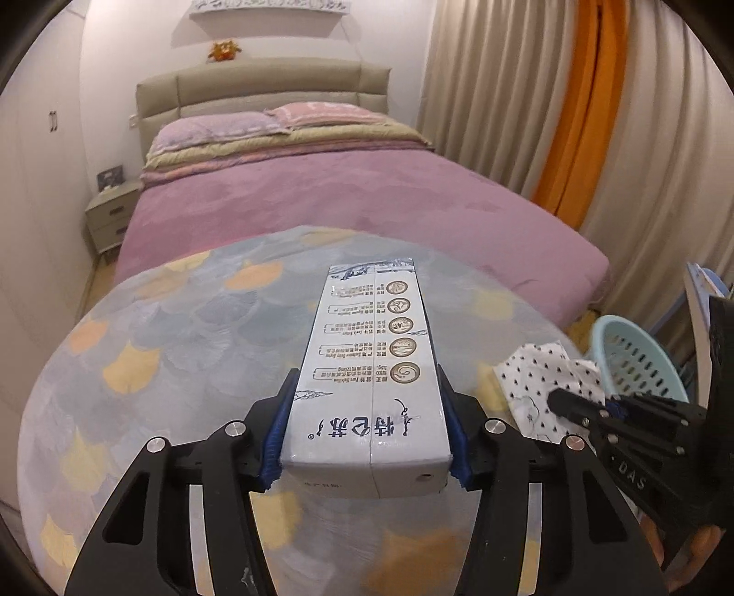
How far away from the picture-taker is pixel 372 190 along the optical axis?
0.97 m

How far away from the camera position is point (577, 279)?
0.73m

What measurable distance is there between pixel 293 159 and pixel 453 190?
29.92 inches

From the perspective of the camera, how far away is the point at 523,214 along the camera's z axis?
1042 mm

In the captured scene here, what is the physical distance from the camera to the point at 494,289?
0.960 feet

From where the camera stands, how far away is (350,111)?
57.76 inches

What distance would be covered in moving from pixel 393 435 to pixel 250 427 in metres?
0.04

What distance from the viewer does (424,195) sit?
0.99 meters

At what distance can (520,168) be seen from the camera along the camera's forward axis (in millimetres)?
1629

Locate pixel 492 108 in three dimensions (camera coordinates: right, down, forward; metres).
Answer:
(0.927, -1.455, 1.583)

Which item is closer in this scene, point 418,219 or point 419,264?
point 419,264

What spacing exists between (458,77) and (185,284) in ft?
8.29

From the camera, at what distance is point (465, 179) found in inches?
49.93

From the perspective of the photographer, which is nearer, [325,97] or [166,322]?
[166,322]

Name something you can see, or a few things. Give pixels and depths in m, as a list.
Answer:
- round table (151, 348): 0.184 m
- milk carton (369, 362): 0.108 m

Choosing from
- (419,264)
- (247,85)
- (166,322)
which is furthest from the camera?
(247,85)

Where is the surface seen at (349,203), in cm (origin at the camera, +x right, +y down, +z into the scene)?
(-5.8, -32.0, 86.1)

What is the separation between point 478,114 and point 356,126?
3.471ft
